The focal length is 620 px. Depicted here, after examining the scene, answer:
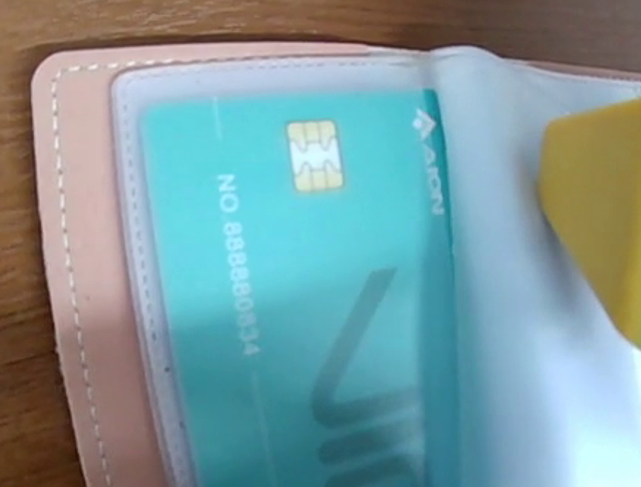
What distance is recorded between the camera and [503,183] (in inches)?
4.14

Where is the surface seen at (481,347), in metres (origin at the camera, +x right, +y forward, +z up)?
(0.028, 0.106, -0.018)

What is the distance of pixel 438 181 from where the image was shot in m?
0.11

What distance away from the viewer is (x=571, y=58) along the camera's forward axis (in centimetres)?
13.3

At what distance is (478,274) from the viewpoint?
0.348ft

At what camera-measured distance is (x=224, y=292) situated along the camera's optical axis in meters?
0.10

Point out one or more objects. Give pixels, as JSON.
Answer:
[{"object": "raised clear sleeve", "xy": [552, 386]}]

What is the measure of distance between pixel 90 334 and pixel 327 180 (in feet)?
0.15

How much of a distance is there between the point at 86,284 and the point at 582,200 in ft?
0.25

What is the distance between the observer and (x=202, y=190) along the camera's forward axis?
94 mm

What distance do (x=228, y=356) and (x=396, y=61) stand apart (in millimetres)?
60

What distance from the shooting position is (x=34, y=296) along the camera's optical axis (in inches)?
3.48

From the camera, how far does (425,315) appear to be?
0.350 ft

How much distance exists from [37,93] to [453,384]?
3.43 inches

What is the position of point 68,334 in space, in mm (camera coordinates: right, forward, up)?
(-39, 89, -14)
